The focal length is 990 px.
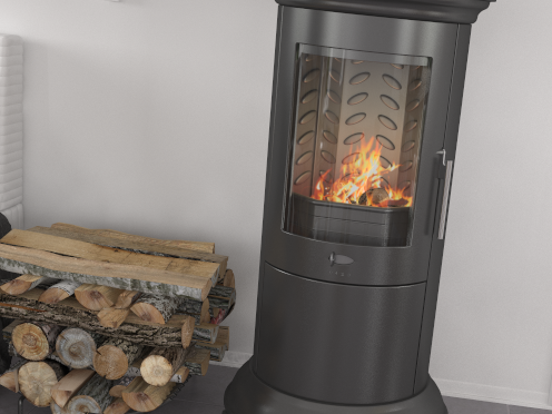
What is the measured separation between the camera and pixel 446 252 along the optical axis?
2.82 metres

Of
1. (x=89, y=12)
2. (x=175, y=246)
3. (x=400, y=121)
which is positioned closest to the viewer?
(x=400, y=121)

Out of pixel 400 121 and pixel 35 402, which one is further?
pixel 35 402

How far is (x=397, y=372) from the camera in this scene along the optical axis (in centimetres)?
236

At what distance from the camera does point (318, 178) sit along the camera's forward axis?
7.39ft

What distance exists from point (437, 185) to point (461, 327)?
2.32 ft

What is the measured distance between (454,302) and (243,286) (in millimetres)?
632

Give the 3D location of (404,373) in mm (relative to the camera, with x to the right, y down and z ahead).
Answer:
(313, 406, 2373)

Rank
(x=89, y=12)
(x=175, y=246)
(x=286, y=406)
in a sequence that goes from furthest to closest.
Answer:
(x=89, y=12)
(x=175, y=246)
(x=286, y=406)

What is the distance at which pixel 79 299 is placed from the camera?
2.41m

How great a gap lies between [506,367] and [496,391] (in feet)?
0.26

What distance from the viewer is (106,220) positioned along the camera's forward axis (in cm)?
301

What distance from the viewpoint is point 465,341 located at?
9.38 ft

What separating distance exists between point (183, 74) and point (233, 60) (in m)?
0.15

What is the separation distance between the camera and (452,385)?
114 inches

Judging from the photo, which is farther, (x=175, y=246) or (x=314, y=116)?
(x=175, y=246)

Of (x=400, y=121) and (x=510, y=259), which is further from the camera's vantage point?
(x=510, y=259)

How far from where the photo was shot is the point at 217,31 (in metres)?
2.84

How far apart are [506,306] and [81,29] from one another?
57.2 inches

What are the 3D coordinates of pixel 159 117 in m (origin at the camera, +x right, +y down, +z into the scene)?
(-0.33, -0.26, 2.92)

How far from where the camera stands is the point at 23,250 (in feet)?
8.16

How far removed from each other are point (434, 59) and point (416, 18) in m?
0.10

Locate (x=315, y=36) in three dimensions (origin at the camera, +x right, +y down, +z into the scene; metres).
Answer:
(0.09, -0.37, 2.21)
